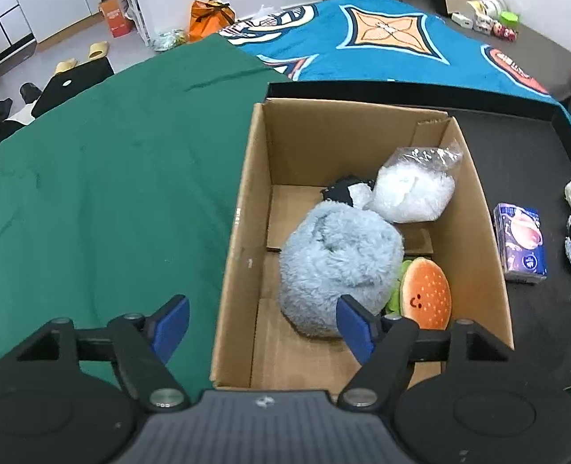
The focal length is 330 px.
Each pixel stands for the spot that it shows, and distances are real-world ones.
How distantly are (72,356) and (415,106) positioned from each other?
405mm

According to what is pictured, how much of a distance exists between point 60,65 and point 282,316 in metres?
1.918

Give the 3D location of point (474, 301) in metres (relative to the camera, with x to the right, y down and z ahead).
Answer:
(0.118, 0.044, 0.180)

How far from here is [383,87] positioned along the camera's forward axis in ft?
1.136

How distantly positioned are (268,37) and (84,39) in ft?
6.583

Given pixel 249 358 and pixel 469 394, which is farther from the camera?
pixel 249 358

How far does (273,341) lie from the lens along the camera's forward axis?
227mm

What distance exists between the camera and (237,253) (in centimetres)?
16.7

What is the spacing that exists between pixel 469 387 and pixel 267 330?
0.183 metres

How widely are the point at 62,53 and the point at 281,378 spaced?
7.933 ft

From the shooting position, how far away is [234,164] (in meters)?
0.343

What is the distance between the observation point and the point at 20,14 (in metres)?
1.587

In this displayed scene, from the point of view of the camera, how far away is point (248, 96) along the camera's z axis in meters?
0.405

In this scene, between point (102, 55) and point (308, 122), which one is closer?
point (308, 122)

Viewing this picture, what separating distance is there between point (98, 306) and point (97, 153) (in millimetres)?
221

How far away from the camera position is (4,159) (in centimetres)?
39.9

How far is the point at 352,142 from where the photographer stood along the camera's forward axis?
0.251 metres

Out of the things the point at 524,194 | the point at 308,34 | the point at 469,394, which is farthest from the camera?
the point at 308,34

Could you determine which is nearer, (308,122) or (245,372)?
(245,372)

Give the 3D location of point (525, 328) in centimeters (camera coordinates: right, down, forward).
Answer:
(21.2, 8.6, 22.5)

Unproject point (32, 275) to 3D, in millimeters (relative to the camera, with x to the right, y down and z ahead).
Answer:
(-280, 52, 287)

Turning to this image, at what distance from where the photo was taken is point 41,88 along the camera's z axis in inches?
54.95

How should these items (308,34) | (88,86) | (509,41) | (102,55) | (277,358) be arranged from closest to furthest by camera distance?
(277,358)
(308,34)
(509,41)
(88,86)
(102,55)
